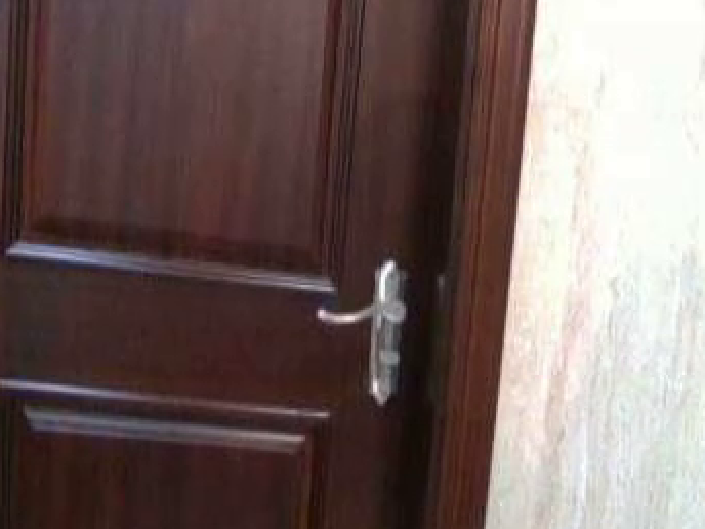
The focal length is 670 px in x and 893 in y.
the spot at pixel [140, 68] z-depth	85.8 centimetres.
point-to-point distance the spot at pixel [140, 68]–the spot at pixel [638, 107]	62.4 centimetres.
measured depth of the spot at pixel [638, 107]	86.7 centimetres.
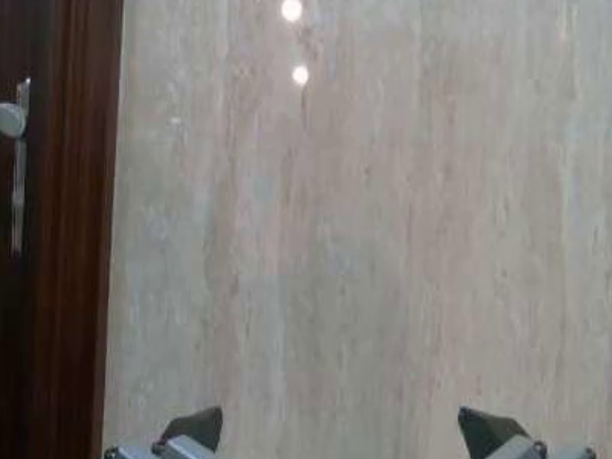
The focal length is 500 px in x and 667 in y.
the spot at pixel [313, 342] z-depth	39.0 centimetres.
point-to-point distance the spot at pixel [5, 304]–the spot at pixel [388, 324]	37.7 centimetres.
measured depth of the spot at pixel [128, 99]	40.2 centimetres.
